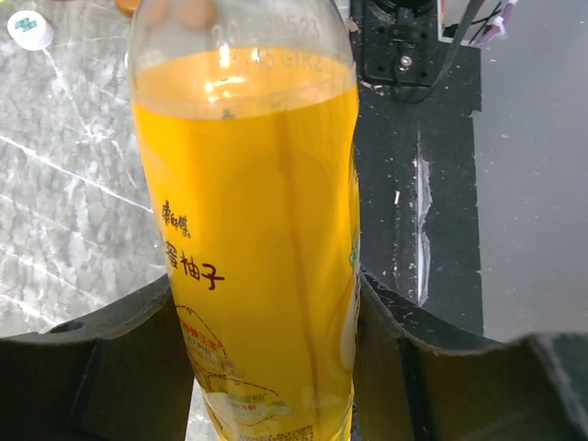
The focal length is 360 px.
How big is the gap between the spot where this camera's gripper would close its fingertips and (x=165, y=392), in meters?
0.067

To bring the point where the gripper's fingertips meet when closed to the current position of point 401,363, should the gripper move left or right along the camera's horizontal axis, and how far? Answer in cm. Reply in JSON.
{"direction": "right", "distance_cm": 2.7}

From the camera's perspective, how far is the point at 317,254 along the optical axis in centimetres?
7.4

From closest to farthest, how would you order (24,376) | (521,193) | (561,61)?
(24,376)
(521,193)
(561,61)

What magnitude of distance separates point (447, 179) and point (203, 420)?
27.4 centimetres

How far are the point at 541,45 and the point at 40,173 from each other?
0.468m

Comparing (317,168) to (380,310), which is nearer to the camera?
(317,168)

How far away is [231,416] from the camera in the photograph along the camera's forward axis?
0.100 m

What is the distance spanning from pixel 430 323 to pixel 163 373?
2.68 inches

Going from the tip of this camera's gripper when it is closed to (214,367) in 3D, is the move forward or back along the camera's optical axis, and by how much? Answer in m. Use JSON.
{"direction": "back", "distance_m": 0.062}

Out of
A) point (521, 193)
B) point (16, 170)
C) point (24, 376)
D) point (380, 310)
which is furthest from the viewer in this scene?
point (521, 193)

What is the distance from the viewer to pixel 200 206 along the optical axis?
65 mm

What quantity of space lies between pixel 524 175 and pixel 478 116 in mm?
67

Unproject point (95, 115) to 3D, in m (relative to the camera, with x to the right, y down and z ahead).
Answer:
(-0.165, -0.090, 0.298)

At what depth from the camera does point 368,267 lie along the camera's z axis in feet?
0.957

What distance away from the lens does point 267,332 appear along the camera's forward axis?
0.258 ft

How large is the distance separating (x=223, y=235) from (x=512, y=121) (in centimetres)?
35.1

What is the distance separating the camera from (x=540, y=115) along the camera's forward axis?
33.2 centimetres

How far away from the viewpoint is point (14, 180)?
28.2 centimetres

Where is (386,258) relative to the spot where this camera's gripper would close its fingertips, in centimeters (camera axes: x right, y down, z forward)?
(8.2, 1.2, 14.5)

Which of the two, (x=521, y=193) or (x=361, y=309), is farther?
(x=521, y=193)

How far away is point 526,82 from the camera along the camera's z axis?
0.337 m

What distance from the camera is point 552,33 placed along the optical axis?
0.351m

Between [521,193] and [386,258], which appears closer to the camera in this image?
[386,258]

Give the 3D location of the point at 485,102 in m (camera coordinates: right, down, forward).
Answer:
(0.178, -0.111, 0.329)

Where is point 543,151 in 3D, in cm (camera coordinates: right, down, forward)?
(22.9, -6.5, 32.5)

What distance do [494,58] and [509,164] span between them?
0.107 meters
